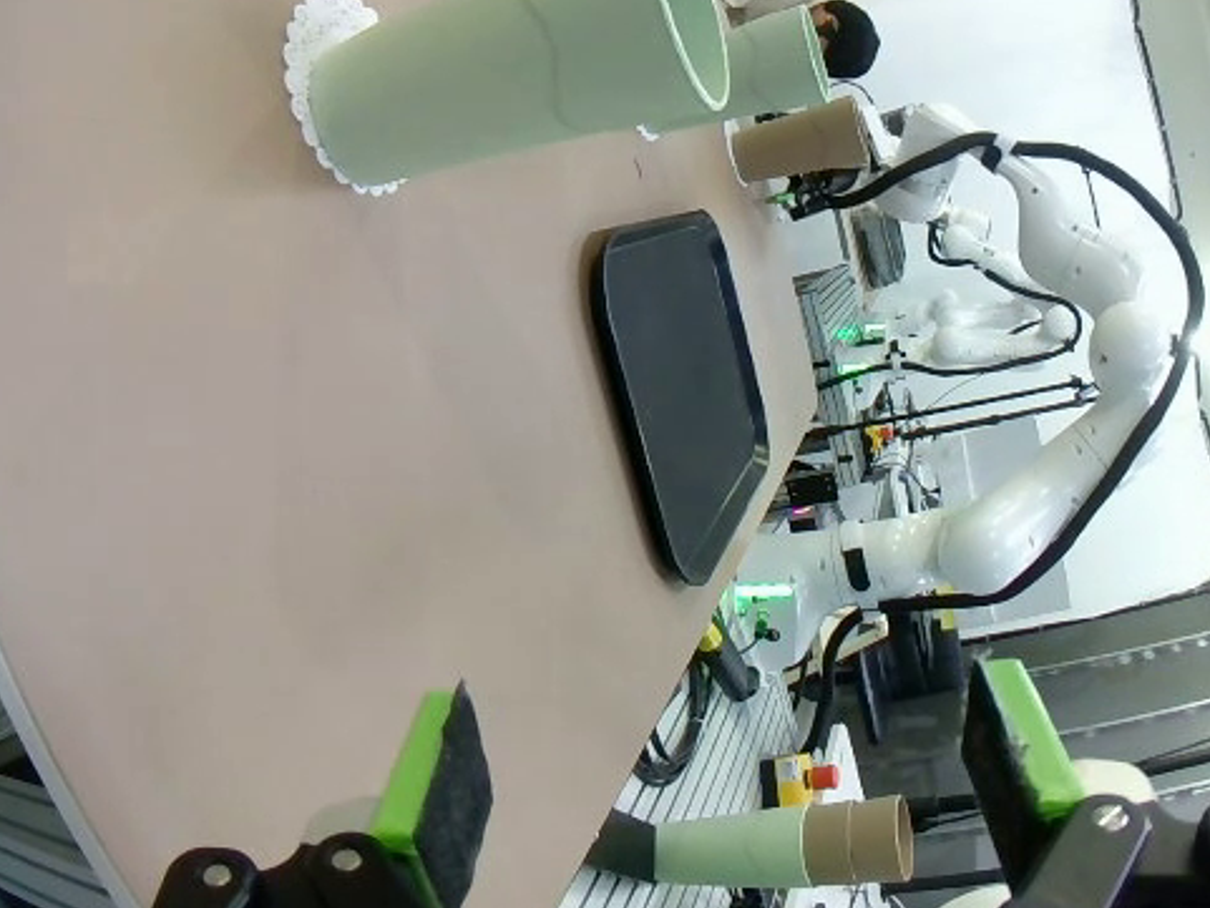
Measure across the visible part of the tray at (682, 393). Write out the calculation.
Real span ≈ 28.8 cm
Edge pixels: (643, 221), (723, 556)
Apparent span = √((723 - 643)² + (556 - 221)²) = 344 px
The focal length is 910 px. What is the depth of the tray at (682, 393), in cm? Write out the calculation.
Depth = focal length × real span / apparent span = 910 × 28.8 / 344 = 76.2 cm
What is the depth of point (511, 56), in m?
0.30
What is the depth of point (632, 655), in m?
0.55
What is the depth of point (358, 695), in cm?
29.8
